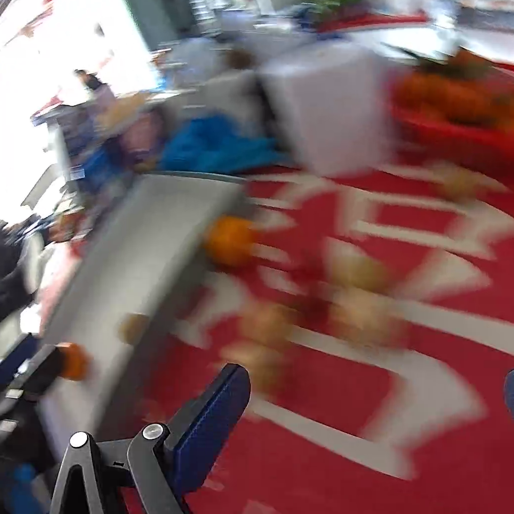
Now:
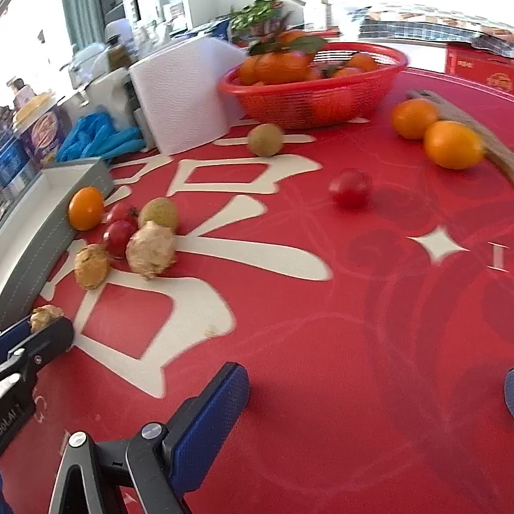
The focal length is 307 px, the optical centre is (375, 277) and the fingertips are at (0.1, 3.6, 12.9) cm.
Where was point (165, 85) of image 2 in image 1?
[320, 102]
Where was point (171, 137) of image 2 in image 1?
[327, 158]
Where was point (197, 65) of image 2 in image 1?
[355, 80]
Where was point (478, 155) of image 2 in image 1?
out of view
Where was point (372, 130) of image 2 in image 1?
out of view
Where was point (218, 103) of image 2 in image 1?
[382, 125]
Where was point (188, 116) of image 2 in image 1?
[346, 135]
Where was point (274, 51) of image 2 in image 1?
[440, 75]
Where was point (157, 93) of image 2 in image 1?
[311, 110]
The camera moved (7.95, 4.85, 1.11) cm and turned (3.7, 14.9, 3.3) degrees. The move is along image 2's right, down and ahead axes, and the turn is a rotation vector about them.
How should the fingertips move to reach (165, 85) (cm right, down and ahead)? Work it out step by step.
In image 1: (320, 102)
Lens distortion: too large to triangulate
Depth ≈ 17.0 cm
Right of the camera ≈ -17.2 cm
Down from the camera ≈ -15.8 cm
From the fingertips = (right, down, depth) - fingertips = (-17.2, -15.8, 17.0) - (0.1, 3.6, 12.9) = (-17.3, -19.4, 4.1) cm
Between the fingers? no
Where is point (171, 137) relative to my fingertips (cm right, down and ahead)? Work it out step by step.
In image 1: (327, 158)
Lens distortion: too large to triangulate
Depth ≈ 20.9 cm
Right of the camera ≈ -18.3 cm
Down from the camera ≈ -12.6 cm
From the fingertips = (right, down, depth) - fingertips = (-18.3, -12.6, 20.9) - (0.1, 3.6, 12.9) = (-18.4, -16.2, 8.0) cm
Between the fingers? no
